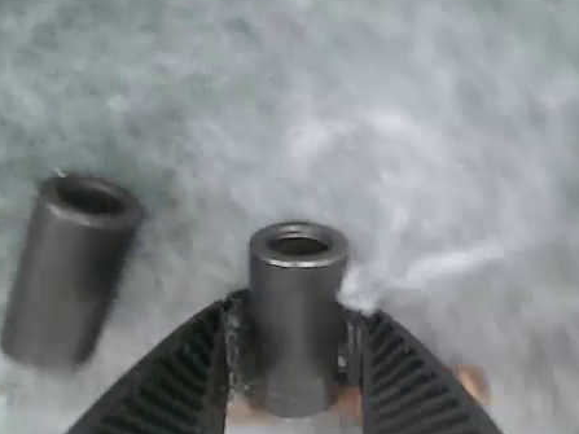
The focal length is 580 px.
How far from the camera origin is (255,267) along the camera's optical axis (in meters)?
0.110

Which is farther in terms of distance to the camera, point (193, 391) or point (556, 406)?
point (556, 406)

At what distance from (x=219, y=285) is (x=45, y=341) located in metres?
0.033

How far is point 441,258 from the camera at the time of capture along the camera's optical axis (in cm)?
11.7

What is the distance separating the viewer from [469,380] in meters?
0.127

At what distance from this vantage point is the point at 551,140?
107 mm

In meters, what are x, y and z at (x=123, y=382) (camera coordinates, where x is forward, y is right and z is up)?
(0.098, -0.027, -0.027)

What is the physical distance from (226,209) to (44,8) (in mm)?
47

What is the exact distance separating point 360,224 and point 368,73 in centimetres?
3.0

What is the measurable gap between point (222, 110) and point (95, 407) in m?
0.054

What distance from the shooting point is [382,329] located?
11.6cm

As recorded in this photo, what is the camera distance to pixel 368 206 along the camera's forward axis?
0.373 ft

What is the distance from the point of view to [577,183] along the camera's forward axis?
110 millimetres

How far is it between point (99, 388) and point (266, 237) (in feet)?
0.174

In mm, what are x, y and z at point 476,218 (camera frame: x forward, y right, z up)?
(114, 37, 0)

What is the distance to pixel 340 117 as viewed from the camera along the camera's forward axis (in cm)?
10.7

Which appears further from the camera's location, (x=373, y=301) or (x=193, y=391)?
(x=373, y=301)

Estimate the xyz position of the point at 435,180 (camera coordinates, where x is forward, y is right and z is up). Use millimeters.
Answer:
(111, 28, 7)

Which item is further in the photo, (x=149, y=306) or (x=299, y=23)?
(x=149, y=306)

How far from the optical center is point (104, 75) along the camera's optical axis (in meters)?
0.107

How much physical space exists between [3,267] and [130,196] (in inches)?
1.28
